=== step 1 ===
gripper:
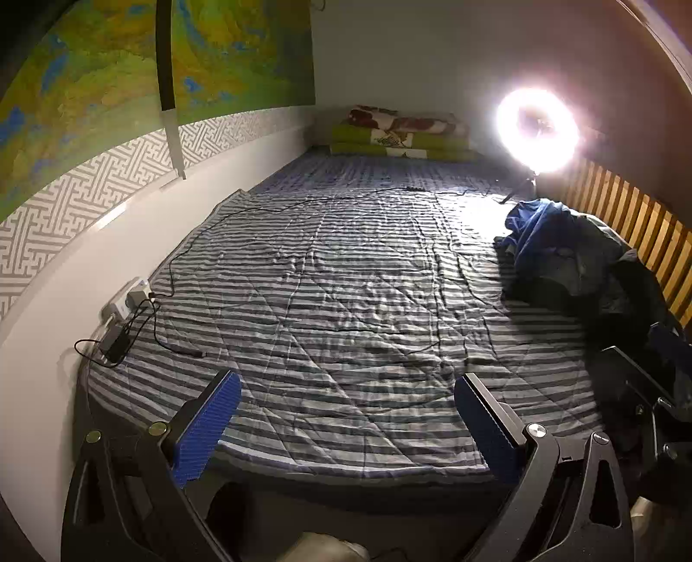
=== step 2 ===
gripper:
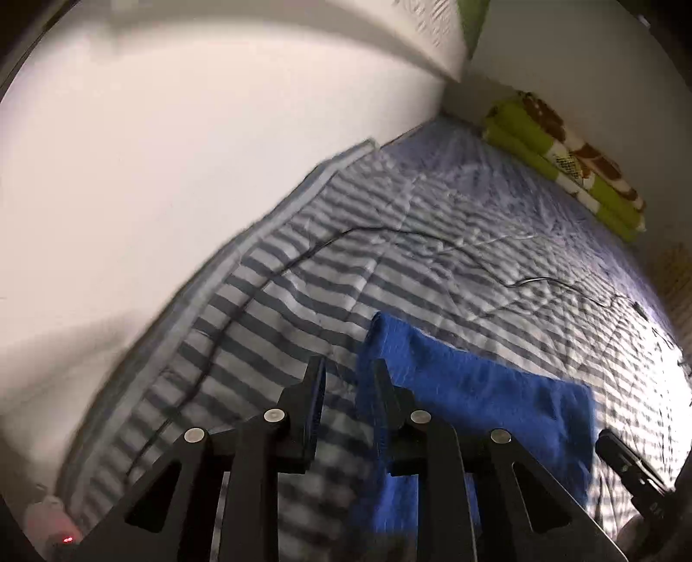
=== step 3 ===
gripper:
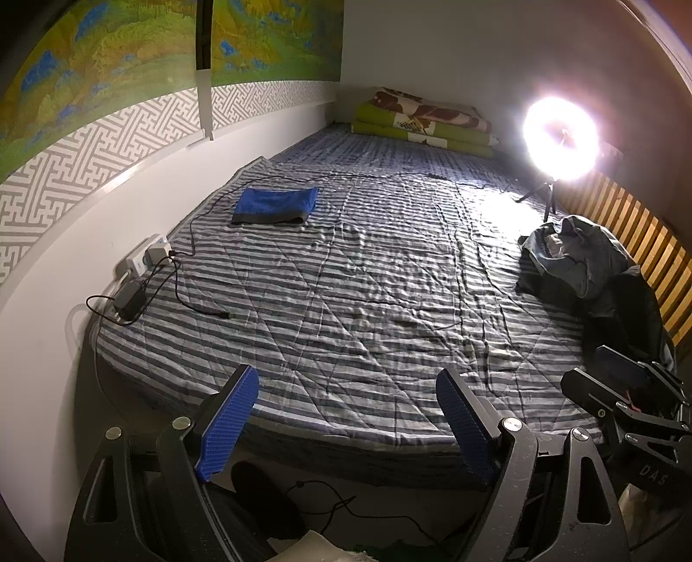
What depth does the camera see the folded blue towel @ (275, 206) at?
63.6 cm
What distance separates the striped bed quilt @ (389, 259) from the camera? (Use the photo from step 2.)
25.0 cm
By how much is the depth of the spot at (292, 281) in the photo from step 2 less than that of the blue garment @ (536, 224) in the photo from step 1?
21.2 cm
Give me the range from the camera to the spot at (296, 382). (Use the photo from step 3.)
33.4 cm
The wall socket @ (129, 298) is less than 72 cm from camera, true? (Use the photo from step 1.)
yes
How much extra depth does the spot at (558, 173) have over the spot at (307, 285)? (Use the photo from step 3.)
18.7 cm
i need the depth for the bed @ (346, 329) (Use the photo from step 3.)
40.1 cm
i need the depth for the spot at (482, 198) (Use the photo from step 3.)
78.3 cm
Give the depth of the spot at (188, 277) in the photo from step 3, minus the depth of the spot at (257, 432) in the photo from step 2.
40.2 cm
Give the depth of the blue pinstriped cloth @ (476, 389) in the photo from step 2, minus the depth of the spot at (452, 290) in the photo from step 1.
-31.2 cm
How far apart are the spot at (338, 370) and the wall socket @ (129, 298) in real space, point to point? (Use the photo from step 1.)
51.1 cm
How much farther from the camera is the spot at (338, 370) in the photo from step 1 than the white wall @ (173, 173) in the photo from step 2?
24.6 cm
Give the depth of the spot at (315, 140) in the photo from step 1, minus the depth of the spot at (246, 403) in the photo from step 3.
168.0 cm
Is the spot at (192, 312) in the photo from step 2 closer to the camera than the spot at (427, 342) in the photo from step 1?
yes
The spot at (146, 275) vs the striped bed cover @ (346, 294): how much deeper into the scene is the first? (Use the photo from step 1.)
8.3 cm
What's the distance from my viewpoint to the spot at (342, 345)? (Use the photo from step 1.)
39.7 cm
